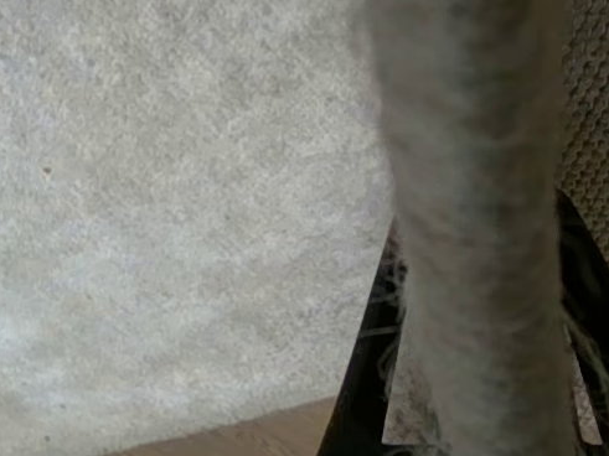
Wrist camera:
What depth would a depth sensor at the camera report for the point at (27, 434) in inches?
approximately 24.7 inches
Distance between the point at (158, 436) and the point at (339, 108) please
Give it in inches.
approximately 13.8 inches
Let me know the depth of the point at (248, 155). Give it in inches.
approximately 12.9 inches
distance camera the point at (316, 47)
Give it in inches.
approximately 10.9 inches
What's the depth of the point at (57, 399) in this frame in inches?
approximately 22.1 inches
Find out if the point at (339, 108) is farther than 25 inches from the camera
no
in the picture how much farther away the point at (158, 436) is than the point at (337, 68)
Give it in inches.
approximately 11.3 inches
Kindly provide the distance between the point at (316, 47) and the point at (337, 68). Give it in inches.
approximately 0.4 inches
